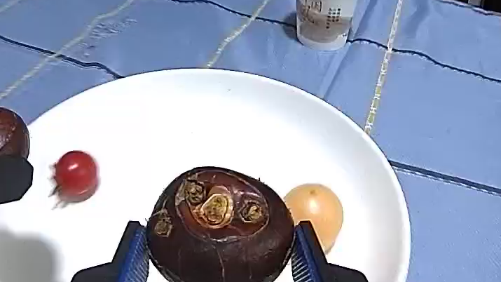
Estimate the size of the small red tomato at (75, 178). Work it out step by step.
Real span ≈ 3.4 cm
Edge pixels: (75, 150), (75, 202)
Span in the image = 202 - 150 = 52 px
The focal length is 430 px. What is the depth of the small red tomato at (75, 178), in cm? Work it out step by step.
Distance from the camera = focal length × real span / span in the image = 430 × 3.4 / 52 = 28.1 cm
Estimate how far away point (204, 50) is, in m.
0.423
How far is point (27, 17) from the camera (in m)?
0.488
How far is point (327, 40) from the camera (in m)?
0.414
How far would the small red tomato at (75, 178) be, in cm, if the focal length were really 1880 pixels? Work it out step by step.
Distance from the camera = focal length × real span / span in the image = 1880 × 3.4 / 52 = 122.9 cm
